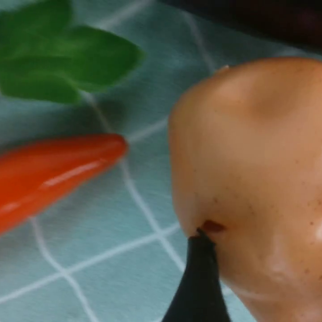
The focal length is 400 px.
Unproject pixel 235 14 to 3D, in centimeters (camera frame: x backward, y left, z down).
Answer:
(-10.7, -1.9, -3.8)

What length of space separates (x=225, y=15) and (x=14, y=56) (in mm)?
70

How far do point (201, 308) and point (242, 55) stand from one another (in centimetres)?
9.2

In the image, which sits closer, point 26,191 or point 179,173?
point 179,173

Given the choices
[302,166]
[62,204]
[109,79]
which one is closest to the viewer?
[302,166]

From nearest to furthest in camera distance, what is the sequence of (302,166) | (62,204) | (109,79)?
(302,166)
(109,79)
(62,204)

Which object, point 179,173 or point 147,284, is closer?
point 179,173

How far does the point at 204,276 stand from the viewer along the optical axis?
8.9 cm

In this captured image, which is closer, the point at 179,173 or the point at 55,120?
the point at 179,173

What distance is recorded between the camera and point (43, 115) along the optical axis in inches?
6.02

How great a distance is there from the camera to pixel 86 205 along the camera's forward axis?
0.532ft

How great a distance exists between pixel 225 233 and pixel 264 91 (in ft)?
0.125

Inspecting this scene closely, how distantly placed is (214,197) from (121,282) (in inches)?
3.33

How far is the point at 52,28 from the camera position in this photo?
13.5cm

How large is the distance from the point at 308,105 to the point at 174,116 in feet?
0.116

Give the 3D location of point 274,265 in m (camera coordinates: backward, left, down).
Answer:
(-0.098, -0.028, 0.025)

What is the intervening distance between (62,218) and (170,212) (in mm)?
44

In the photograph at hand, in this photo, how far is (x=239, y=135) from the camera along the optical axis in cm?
10.2

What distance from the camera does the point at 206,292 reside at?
0.272 ft

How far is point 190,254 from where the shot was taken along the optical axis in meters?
0.101

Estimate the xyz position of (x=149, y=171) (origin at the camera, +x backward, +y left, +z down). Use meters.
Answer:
(-0.155, 0.004, 0.004)

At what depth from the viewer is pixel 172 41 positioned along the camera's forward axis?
0.461ft

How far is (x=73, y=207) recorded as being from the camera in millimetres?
163
